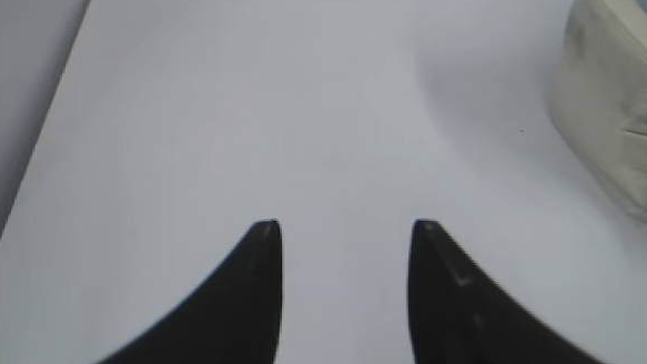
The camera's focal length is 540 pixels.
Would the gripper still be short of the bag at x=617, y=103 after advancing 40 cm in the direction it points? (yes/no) no
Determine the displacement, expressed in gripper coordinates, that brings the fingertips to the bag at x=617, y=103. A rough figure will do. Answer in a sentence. It's 18 cm to the right, 5 cm down and 24 cm forward in the gripper's frame.
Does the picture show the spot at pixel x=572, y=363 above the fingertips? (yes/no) No.
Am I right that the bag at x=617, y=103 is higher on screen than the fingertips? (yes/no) Yes.
